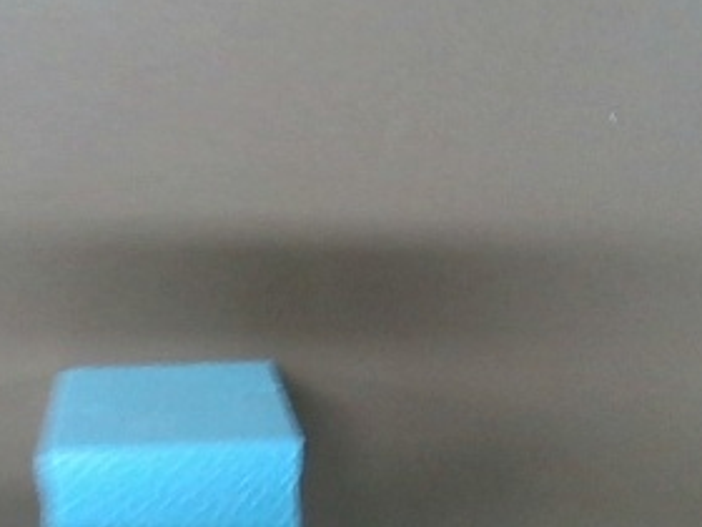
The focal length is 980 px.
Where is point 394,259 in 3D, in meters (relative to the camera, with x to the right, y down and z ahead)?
(0.012, -0.001, 0.294)

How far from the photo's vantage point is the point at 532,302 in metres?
0.306

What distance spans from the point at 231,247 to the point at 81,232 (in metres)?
0.044

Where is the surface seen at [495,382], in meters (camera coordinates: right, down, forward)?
(0.043, 0.037, 0.309)

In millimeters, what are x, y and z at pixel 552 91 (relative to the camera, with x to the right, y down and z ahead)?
(56, -49, 293)

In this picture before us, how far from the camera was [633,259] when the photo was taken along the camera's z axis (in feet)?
1.014

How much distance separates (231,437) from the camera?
0.218 m

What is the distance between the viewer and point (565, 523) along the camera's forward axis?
32.5 cm

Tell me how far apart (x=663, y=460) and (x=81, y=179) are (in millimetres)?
203

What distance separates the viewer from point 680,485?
0.329 m

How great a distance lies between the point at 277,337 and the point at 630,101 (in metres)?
0.123

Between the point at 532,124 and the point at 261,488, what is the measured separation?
5.47 inches

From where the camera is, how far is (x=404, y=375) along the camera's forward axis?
0.994ft

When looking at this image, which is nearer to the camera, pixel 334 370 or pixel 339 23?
pixel 339 23

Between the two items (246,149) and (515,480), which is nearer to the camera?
(246,149)

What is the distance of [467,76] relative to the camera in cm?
28.7

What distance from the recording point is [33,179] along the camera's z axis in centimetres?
26.8

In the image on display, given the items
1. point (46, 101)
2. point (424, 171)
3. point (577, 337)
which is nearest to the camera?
point (46, 101)

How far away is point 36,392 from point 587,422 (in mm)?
172

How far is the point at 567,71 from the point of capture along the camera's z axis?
29.3 cm

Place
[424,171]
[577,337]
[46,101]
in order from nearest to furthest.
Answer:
1. [46,101]
2. [424,171]
3. [577,337]

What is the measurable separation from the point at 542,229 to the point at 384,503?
9.7cm
